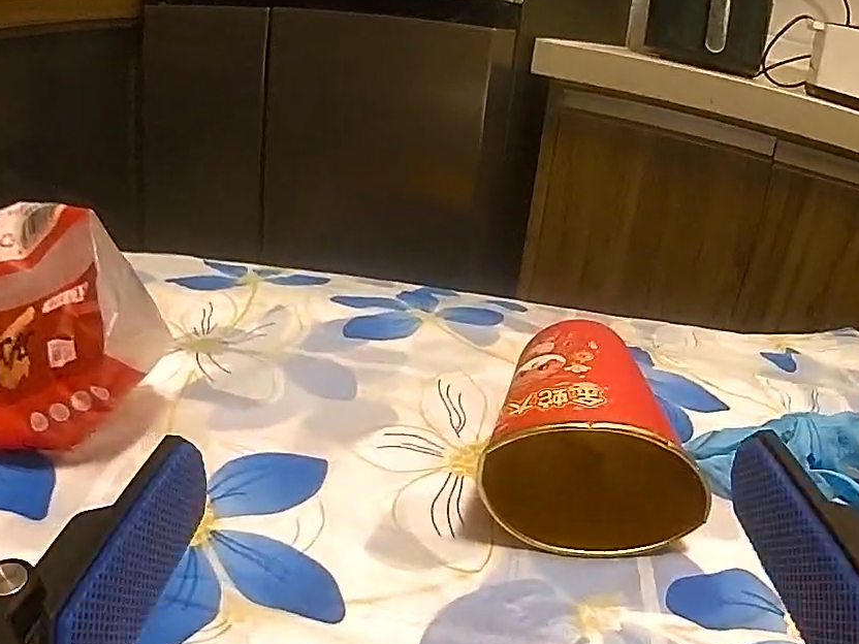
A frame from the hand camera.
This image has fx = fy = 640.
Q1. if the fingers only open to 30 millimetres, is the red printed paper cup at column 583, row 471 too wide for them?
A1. yes

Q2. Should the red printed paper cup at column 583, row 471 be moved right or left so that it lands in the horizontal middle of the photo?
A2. left

